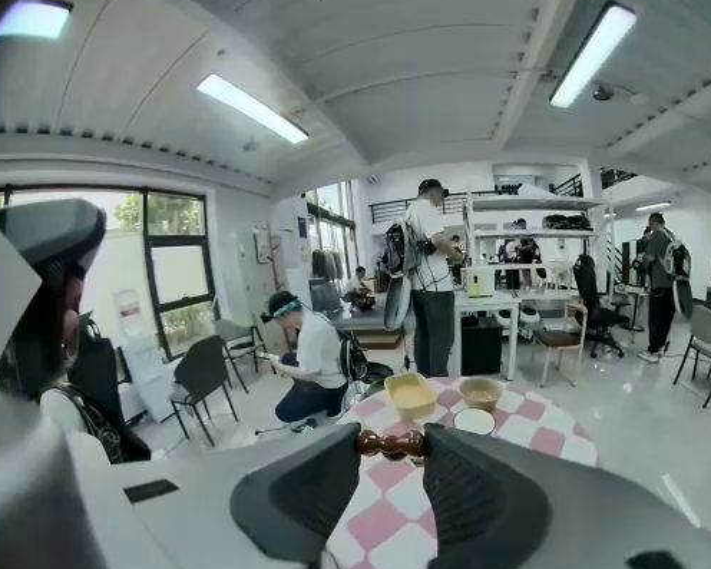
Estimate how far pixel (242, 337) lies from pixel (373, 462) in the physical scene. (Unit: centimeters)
It comes to 256.0 cm.

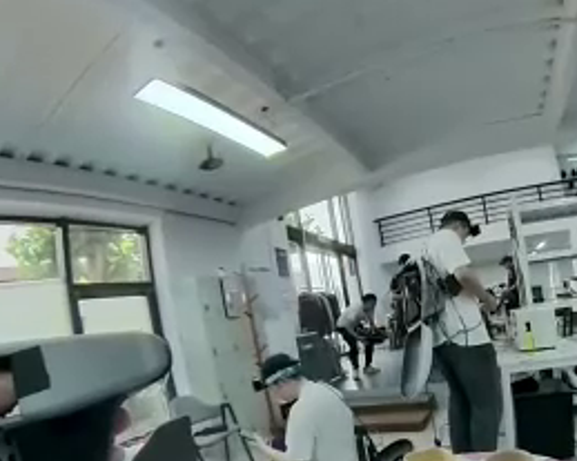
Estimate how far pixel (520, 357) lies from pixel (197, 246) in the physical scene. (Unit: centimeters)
It comes to 340.0 cm.

